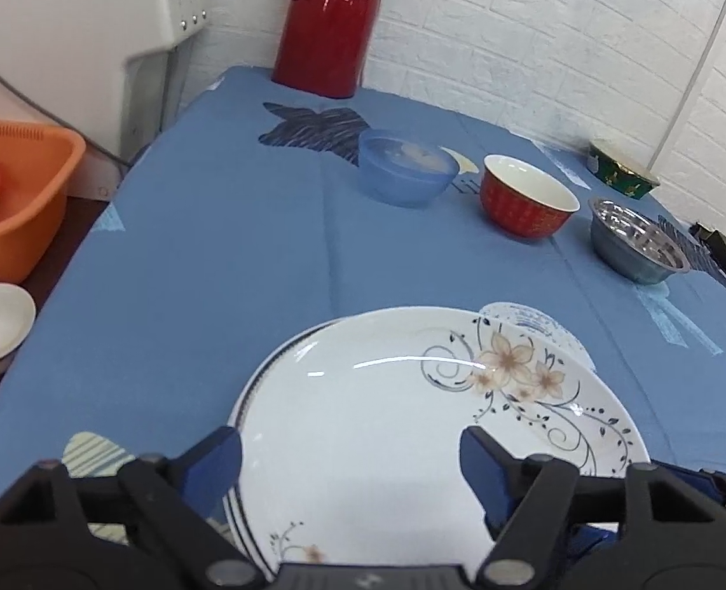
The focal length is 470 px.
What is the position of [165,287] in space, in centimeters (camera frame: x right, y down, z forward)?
(-12.3, -0.6, 27.8)

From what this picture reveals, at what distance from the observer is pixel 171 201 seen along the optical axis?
350mm

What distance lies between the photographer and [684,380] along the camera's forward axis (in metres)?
0.36

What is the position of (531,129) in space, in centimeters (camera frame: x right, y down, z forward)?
(32.9, -33.1, 85.9)

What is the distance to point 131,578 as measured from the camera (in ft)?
0.17

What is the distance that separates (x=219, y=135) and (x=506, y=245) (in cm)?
31.8

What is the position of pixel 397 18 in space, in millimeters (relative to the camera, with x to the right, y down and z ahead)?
(57, -478, 718)

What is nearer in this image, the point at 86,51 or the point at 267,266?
the point at 267,266

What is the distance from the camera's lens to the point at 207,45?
0.71 metres

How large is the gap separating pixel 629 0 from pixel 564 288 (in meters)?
0.70

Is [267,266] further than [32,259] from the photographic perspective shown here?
No

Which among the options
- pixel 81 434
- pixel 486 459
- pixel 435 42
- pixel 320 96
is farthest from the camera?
pixel 435 42

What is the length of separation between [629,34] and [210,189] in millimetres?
850

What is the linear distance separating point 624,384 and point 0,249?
601 millimetres

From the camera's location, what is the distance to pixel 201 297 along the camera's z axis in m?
0.28

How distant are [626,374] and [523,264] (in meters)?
0.14

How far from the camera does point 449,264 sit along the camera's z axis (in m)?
0.39

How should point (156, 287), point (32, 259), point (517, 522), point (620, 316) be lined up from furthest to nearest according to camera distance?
point (32, 259) → point (620, 316) → point (156, 287) → point (517, 522)

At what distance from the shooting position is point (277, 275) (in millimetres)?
316

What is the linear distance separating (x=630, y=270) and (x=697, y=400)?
17.1 cm

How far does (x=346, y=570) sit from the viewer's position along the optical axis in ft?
0.19

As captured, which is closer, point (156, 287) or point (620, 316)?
point (156, 287)

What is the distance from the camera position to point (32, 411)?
0.19 m
